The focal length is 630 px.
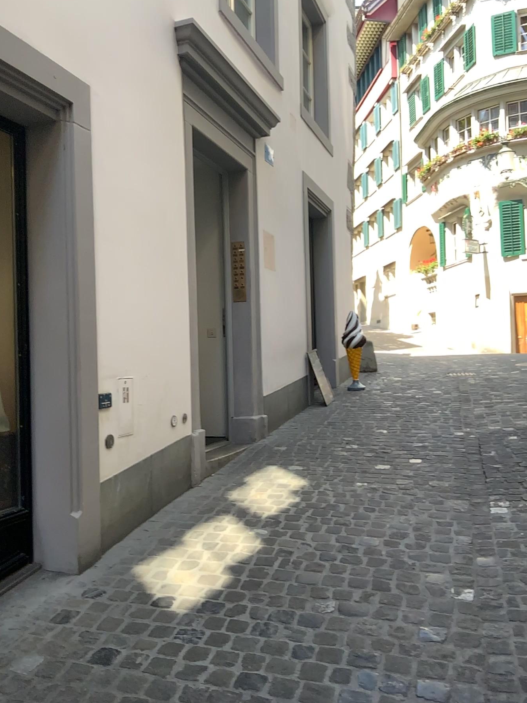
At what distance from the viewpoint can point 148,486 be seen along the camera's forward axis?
3.55 metres

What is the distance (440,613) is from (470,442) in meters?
2.60

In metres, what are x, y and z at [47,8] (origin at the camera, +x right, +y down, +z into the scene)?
(-0.96, -1.52, 2.79)

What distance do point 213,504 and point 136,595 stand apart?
107cm

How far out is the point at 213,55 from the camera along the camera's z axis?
4.44 m

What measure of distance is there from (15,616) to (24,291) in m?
1.45

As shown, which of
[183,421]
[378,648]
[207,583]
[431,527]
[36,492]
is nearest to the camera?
[378,648]

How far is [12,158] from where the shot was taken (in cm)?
316

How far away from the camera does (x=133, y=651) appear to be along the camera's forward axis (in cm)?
221

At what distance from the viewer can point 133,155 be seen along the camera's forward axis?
3.47 meters

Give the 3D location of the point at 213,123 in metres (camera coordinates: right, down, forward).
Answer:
(-0.37, -1.69, 4.64)

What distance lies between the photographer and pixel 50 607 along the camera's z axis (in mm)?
2539

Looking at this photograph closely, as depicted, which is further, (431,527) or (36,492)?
(431,527)

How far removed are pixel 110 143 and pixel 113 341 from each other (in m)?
1.02

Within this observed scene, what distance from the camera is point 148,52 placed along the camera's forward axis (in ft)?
12.0

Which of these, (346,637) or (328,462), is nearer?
(346,637)

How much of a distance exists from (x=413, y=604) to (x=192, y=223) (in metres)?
2.85

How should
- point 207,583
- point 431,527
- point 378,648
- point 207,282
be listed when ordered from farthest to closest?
point 207,282 > point 431,527 > point 207,583 > point 378,648

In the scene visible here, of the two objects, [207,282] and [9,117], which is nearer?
[9,117]

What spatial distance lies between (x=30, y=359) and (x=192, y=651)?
1515 millimetres

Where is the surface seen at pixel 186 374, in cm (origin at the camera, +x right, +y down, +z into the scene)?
(-50, 15, 414)

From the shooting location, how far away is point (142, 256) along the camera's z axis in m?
3.53

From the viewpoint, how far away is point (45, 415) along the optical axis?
2.90 m
